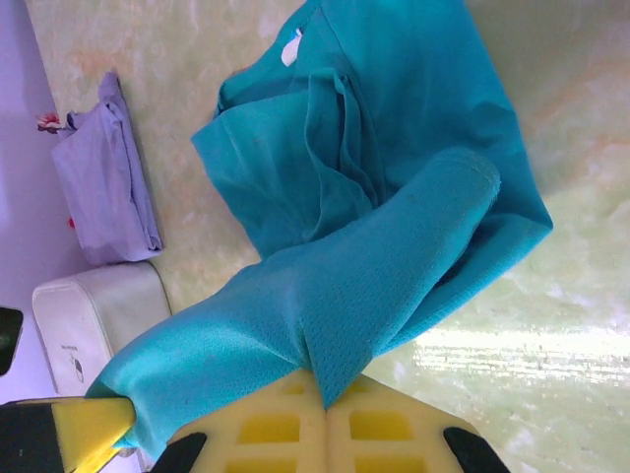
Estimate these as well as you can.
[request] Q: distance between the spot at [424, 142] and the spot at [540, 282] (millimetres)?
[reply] around 104 millimetres
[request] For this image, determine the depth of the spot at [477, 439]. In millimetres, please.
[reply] around 60 millimetres
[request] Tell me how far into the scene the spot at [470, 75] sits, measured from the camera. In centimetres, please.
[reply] around 20.6 centimetres
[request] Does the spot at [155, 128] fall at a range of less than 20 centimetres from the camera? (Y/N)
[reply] N
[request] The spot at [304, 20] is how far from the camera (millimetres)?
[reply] around 271 millimetres
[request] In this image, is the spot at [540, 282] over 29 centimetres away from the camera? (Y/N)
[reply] N
